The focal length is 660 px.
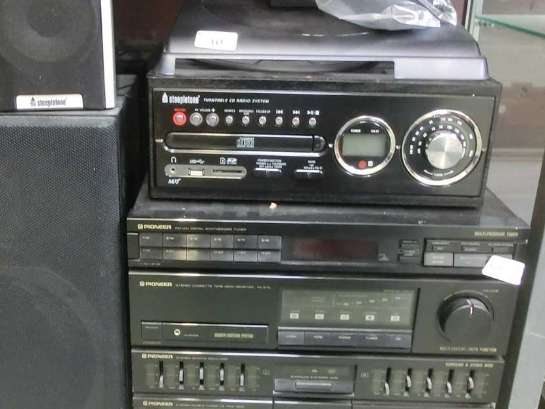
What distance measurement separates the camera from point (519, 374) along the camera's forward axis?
75 cm

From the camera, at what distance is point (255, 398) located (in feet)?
2.41

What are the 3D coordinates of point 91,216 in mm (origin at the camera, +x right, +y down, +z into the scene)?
(-175, 12, 622)

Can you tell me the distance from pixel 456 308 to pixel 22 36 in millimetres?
501

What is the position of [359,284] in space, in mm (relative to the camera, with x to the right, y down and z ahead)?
(88, 82, 693)

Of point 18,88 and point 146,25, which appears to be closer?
point 18,88

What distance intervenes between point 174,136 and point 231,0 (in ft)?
0.90

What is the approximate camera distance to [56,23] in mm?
579

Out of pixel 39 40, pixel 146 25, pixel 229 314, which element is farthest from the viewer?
pixel 146 25

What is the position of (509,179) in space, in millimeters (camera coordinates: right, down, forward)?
(339, -37, 989)

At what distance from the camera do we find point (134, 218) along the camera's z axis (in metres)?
0.65

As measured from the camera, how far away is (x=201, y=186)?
0.68 metres

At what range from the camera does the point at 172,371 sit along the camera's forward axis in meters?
0.72

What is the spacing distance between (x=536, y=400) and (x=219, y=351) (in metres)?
0.36

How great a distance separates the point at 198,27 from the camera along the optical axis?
27.3 inches

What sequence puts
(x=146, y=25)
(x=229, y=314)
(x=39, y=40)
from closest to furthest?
(x=39, y=40)
(x=229, y=314)
(x=146, y=25)

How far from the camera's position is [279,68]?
67cm

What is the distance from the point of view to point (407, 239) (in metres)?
0.68

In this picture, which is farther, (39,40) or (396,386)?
(396,386)

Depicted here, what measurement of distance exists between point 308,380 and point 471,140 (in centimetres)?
31

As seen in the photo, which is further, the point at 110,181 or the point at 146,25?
the point at 146,25

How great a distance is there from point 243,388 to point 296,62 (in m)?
0.36

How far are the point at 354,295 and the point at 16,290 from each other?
347mm
